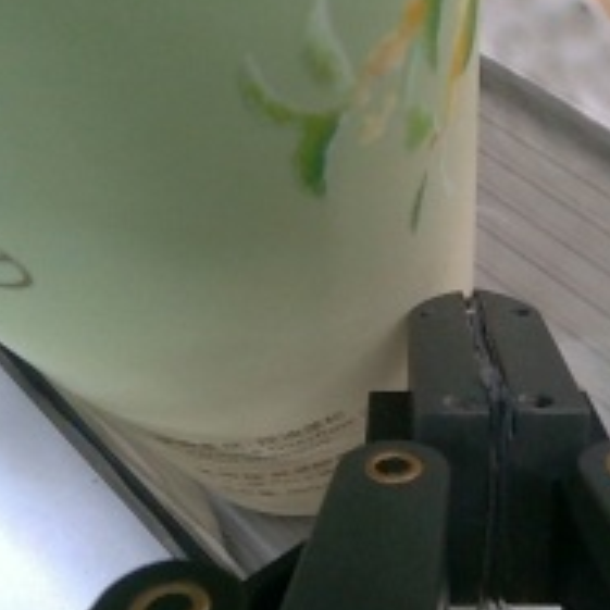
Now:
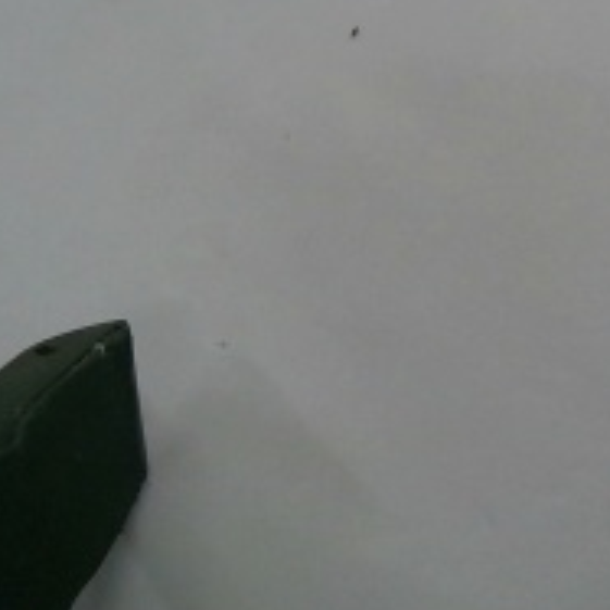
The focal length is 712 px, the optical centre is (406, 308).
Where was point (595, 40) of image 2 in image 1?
out of view
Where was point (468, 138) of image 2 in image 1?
out of view
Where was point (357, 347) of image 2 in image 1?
out of view
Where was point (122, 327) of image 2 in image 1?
on the gripper
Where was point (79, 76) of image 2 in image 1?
out of view
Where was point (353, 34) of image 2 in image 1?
out of view
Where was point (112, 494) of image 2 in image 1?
on the gripper
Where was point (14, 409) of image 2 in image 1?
on the gripper
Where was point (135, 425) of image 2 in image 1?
on the gripper
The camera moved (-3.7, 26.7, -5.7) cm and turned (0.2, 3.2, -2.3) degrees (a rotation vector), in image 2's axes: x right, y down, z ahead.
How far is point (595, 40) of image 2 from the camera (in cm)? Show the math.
In image 1: out of view, so can't triangulate
Depth by eye ~ 13.4 cm
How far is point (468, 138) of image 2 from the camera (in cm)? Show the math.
In image 1: out of view, so can't triangulate
Depth by eye ~ 12.3 cm
